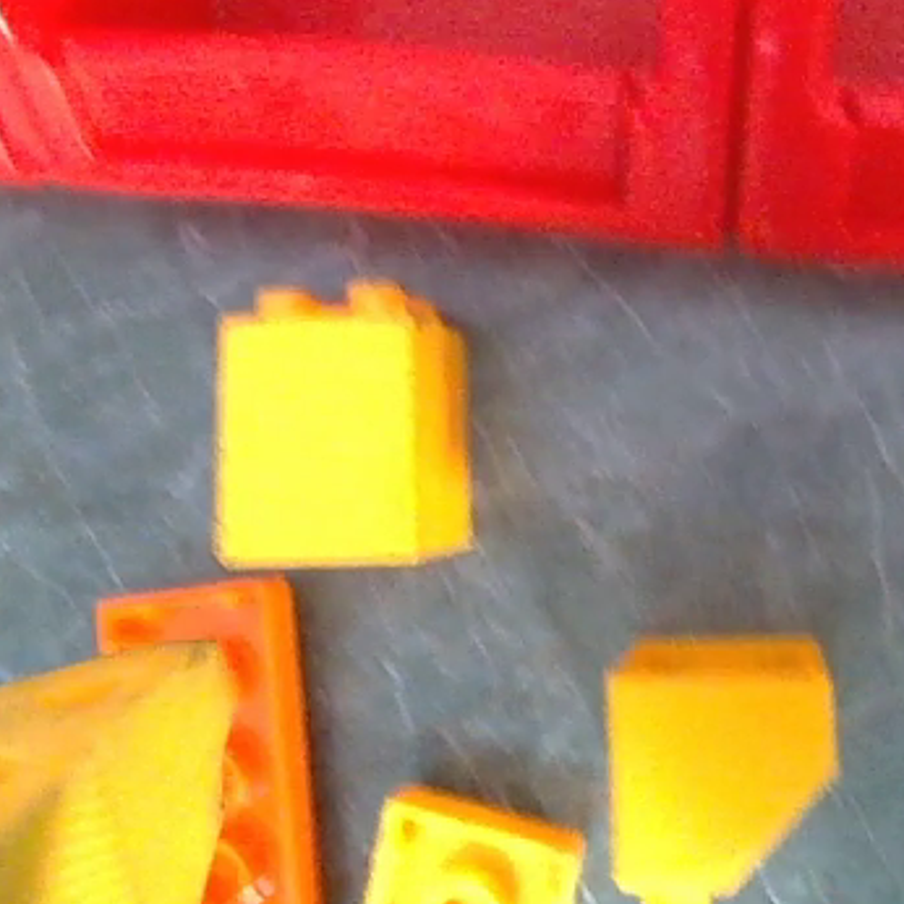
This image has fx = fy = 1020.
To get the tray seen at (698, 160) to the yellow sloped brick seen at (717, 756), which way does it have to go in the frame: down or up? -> down
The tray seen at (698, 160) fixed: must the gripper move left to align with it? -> no
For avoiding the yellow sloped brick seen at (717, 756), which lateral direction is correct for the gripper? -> left
